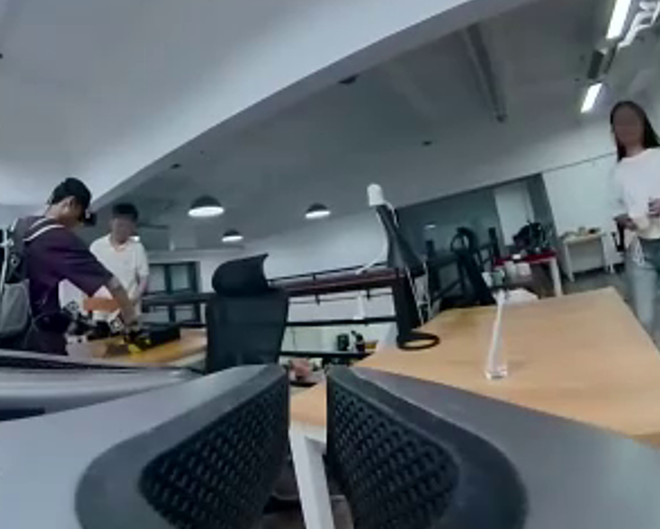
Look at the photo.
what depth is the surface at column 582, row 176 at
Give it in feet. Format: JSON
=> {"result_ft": 15.3}
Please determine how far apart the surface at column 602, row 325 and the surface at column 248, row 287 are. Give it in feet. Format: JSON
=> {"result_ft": 4.2}
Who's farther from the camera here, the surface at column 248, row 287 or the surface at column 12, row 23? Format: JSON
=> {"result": "surface at column 12, row 23"}
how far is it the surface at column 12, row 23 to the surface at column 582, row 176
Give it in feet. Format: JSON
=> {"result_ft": 25.3}
